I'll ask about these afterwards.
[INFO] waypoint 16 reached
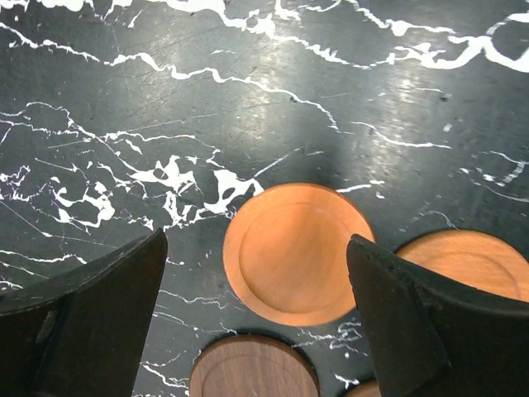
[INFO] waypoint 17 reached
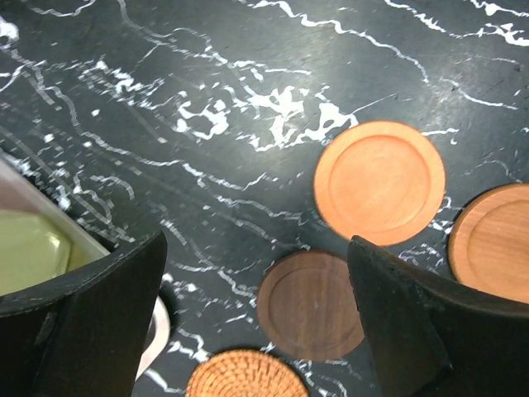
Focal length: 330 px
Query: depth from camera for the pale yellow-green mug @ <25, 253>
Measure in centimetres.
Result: Approx. 22.3 cm.
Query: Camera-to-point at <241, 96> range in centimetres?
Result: Approx. 24.1 cm.
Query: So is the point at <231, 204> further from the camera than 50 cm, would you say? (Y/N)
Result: N.
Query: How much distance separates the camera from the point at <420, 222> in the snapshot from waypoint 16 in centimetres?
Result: Approx. 18.4 cm.
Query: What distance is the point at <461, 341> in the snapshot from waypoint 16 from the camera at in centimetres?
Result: Approx. 6.4 cm.
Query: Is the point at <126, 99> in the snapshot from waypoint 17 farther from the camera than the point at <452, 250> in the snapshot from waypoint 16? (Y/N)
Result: Y.
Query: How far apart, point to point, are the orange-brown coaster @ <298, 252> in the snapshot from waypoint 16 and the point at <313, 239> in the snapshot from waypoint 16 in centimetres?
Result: Approx. 1.2 cm.
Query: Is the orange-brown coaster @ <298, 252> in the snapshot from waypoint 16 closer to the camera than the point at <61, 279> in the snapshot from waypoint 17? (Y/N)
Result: N.
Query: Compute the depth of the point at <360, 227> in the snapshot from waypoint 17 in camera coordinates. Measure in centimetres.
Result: Approx. 23.5 cm.
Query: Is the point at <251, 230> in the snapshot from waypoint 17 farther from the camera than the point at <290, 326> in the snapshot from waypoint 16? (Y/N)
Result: Y.
